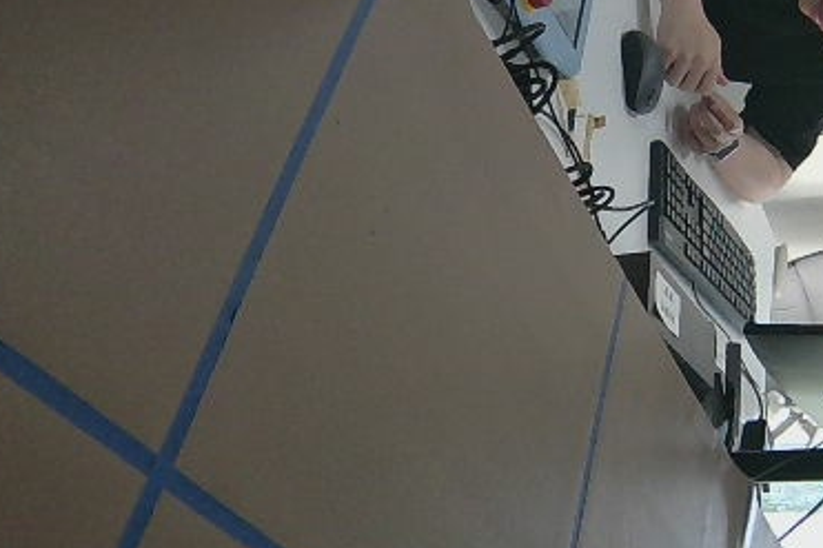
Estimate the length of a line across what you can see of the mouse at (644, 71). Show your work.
True span ≈ 9.5 cm
Opposite edges: (644, 34), (644, 112)
Span in pixels = 112 − 34 = 78 px
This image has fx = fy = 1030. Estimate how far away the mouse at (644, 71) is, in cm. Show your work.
Depth = focal length × true span / span in pixels = 1030 × 9.5 / 78 = 125.4 cm
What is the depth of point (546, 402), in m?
0.759
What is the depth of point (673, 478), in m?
0.985
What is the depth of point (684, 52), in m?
1.327
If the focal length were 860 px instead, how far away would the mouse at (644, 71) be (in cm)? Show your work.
Depth = focal length × true span / span in pixels = 860 × 9.5 / 78 = 104.7 cm
